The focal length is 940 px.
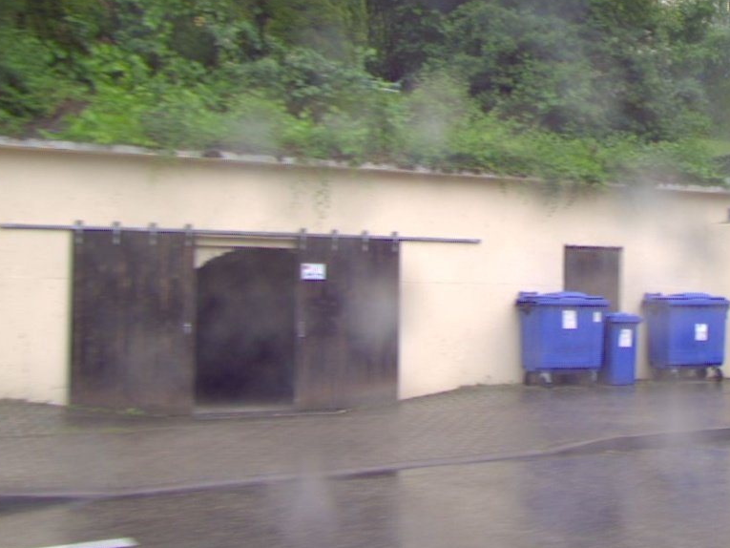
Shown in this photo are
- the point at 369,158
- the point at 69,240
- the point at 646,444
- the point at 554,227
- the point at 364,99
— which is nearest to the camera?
the point at 646,444

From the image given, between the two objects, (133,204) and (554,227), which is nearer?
(133,204)

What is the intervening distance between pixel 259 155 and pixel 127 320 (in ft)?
8.72

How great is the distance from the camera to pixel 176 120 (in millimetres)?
12625

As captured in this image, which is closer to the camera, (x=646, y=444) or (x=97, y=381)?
(x=646, y=444)

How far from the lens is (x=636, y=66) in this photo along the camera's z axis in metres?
16.0

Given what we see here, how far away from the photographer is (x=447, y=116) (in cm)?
1513

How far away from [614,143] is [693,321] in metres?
2.98

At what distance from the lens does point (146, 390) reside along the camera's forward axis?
12.4 metres

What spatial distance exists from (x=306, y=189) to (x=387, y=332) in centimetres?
224

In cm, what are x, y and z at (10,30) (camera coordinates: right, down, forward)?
(-467, -312, 1305)

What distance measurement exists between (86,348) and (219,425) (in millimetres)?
3161

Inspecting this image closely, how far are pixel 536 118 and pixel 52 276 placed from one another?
330 inches

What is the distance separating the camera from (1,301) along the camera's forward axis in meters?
11.9

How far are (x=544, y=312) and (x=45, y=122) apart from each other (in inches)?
277

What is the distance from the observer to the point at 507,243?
13997 millimetres

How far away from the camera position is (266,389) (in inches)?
617

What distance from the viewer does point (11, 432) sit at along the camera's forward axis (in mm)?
11903

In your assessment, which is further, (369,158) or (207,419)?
(369,158)

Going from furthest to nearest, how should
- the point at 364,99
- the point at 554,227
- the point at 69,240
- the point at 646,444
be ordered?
the point at 364,99, the point at 554,227, the point at 69,240, the point at 646,444

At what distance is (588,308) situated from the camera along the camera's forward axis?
536 inches

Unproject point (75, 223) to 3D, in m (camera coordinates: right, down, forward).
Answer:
(-3.56, -0.60, 12.19)

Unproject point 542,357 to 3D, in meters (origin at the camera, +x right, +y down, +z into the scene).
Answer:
(2.59, 1.17, 13.44)
